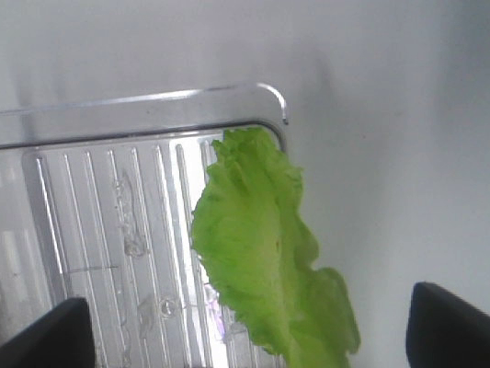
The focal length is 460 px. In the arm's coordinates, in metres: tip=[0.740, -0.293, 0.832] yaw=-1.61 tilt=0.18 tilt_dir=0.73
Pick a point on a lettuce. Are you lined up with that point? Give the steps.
Lettuce: at (265, 277)
Spot straight below the gripper: (260, 239)
Gap right in the picture ≈ 0.002 m
Gap up in the picture ≈ -0.017 m
Picture right, in the arm's axes = (cos(yaw), sin(yaw)) = (cos(-1.61), sin(-1.61)) = (-0.039, -0.999)
Picture up, in the arm's axes = (-sin(yaw), cos(yaw)) = (0.999, -0.039)
Move = gap right × picture right + gap up × picture up = 0.002 × (-0.039, -0.999) + (-0.017) × (0.999, -0.039) = (-0.017, -0.001) m
Goal = tip + move = (0.740, -0.293) + (-0.017, -0.001) = (0.723, -0.294) m
Length of the move = √((-0.017)² + (-0.001)²) = 0.017 m
Lined up (within 0.02 m)? 0.017 < 0.02, so yes
